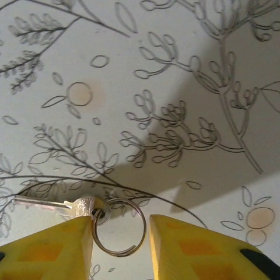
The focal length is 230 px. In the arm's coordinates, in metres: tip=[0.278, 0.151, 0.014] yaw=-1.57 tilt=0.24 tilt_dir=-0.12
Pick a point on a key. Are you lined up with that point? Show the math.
Key: pixel (46, 204)
Going straight down, the gripper lands at: (120, 221)
Gap right in the image: about -0.031 m
Gap up in the image: about 0.009 m
Image right, in the arm's axes = (cos(yaw), sin(yaw)) = (cos(-1.57), sin(-1.57)) = (0.001, -1.000)
Image up, in the arm's axes = (-sin(yaw), cos(yaw)) = (1.000, 0.001)
Move = gap right * image right + gap up * image up = -0.031 * (0.001, -1.000) + 0.009 * (1.000, 0.001) = (0.009, 0.031) m
New position = tip + move = (0.278, 0.151) + (0.009, 0.031) = (0.287, 0.182) m
Distance to move = sqrt(0.009^2 + 0.031^2) = 0.032 m
Lined up (within 0.02 m)? 0.032 >= 0.02, so no
